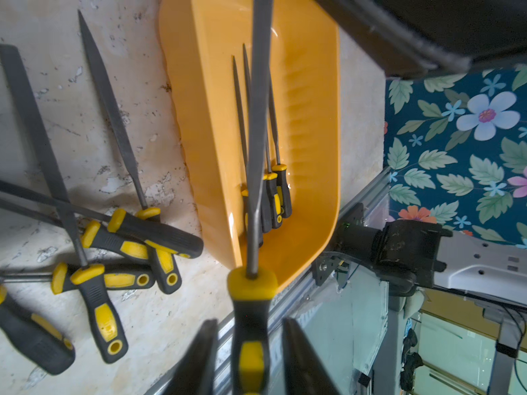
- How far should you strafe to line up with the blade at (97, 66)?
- left by 9.7 cm
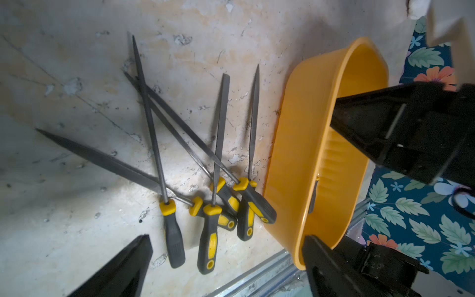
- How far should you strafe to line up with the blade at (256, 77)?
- right by 2.8 cm
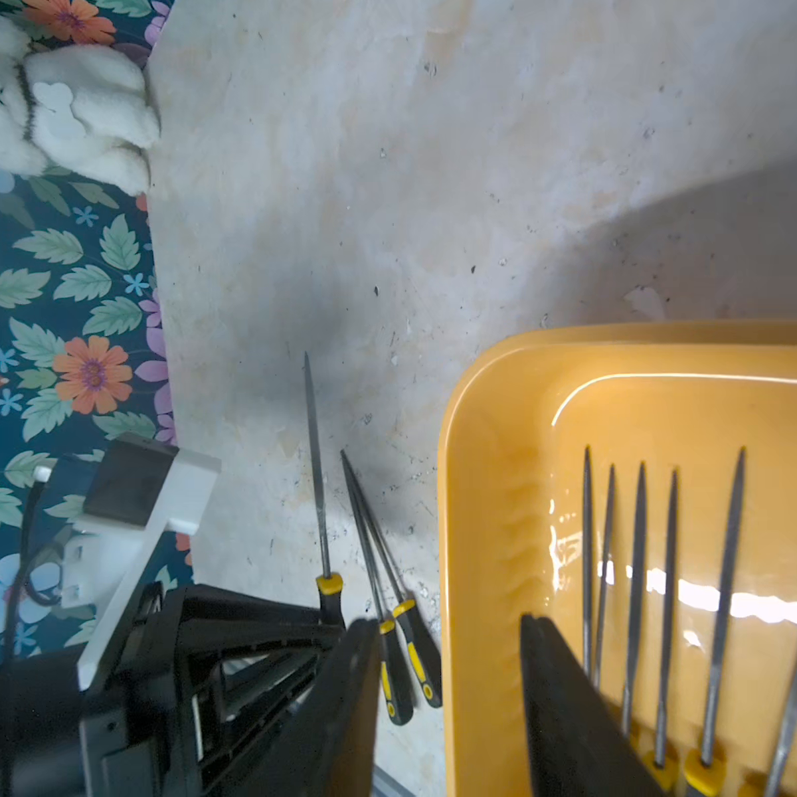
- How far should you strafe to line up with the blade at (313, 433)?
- left by 10.3 cm
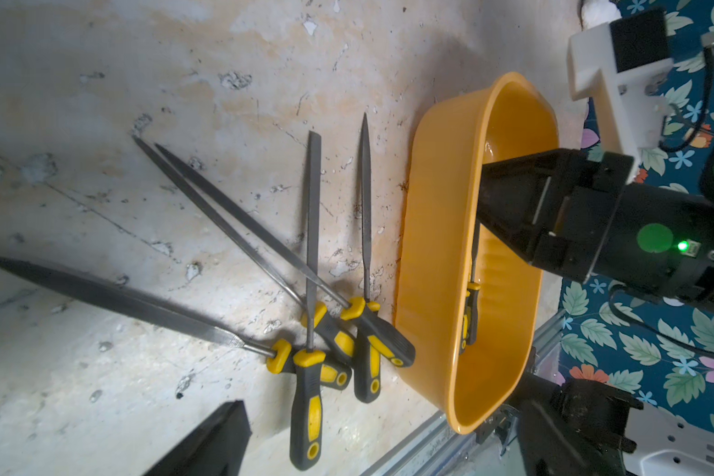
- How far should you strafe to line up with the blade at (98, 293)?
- left by 11.1 cm
